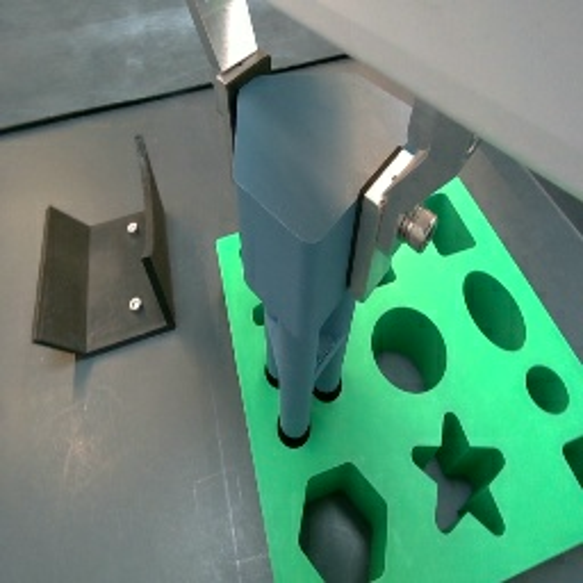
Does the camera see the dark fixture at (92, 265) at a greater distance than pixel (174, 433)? Yes
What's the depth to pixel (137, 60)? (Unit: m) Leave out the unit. 0.486
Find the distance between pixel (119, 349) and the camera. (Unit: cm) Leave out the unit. 31.7
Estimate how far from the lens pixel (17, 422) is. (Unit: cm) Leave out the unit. 28.8
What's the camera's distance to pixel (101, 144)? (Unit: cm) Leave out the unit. 45.2
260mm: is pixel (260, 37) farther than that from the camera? Yes
